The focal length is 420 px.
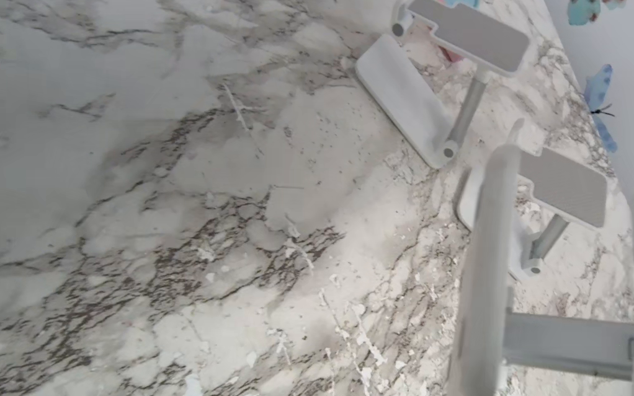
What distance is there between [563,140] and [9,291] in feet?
1.935

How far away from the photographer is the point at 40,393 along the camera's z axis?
7.75 inches

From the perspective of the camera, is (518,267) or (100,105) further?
(518,267)

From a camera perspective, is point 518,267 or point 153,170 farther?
point 518,267

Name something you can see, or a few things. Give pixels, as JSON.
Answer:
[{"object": "base plate", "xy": [484, 269]}]

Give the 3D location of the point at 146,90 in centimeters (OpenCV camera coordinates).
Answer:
(-8.9, -5.5, 26.3)

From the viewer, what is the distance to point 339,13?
36.6cm

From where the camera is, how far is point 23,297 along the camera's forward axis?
206 millimetres

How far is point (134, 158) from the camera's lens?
0.247m

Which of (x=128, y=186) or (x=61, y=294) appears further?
(x=128, y=186)

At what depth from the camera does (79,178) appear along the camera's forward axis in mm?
232

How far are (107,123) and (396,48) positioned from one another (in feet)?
0.799

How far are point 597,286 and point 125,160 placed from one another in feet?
1.704

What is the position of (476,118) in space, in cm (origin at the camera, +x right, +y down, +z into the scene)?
(17.4, -8.0, 42.9)

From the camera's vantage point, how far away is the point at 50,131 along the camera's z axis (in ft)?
0.768

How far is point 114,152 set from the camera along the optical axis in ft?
0.800

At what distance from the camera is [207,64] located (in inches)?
11.32

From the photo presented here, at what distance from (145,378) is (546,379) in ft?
1.135
